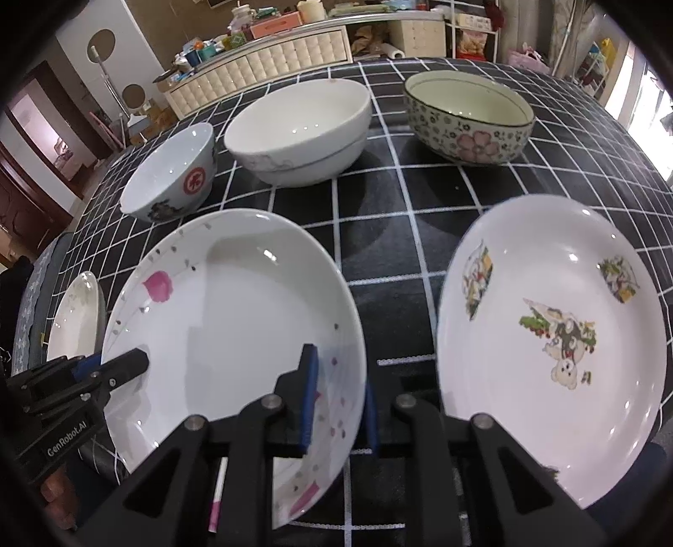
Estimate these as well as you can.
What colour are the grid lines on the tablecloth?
White
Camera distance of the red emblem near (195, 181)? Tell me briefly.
The depth at the red emblem near (195, 181) is 16.7 cm.
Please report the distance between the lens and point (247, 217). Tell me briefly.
By my estimate, point (247, 217) is 14.3 cm from the camera.
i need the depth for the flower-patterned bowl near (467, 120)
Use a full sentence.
Relative to the camera, the flower-patterned bowl near (467, 120) sits at a depth of 11.6 cm.
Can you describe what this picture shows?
Several bowls and plates are laid out on a black tablecloth with a white grid, with black gripper jaws in the foreground and a cluttered counter behind.
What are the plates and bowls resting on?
They are resting on a table covered with a grid-patterned cloth.
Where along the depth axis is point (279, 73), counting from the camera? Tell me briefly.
Point (279, 73) sits 106.8 cm from the camera.
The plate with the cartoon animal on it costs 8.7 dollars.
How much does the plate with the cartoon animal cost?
It costs 8.7 dollars.
